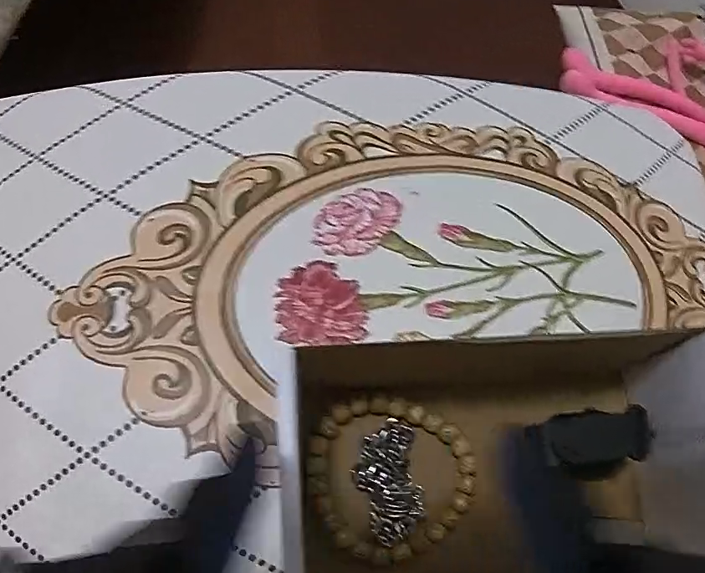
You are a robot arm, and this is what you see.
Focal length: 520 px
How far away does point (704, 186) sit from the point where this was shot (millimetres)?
About 308 millimetres
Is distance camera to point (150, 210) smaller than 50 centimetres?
Yes
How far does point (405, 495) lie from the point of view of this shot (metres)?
About 0.208 metres
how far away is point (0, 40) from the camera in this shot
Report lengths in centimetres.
About 36.3 centimetres
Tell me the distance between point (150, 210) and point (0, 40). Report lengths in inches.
About 12.6 inches
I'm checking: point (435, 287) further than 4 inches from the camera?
Yes
